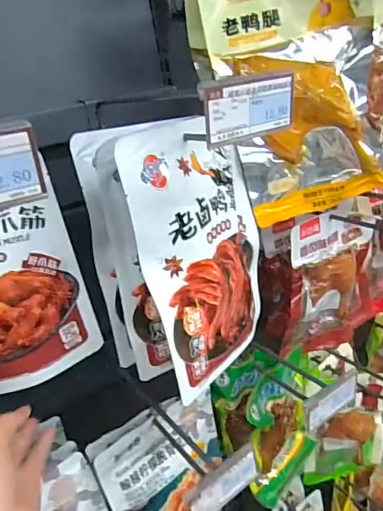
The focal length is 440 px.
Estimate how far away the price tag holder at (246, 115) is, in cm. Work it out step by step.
Endpoints: (204, 114), (293, 99)
Actual size ≈ 6.4 cm
Size in pixels = sqrt((293 - 204)^2 + (114 - 99)^2) = 90 px
Distance = focal length * actual size / size in pixels = 440 * 6.4 / 90 = 31.3 cm
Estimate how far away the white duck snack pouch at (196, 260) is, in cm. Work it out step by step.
Endpoints: (147, 129), (214, 380)
Actual size ≈ 25.5 cm
Size in pixels = sqrt((214 - 147)^2 + (380 - 129)^2) = 260 px
Distance = focal length * actual size / size in pixels = 440 * 25.5 / 260 = 43.2 cm
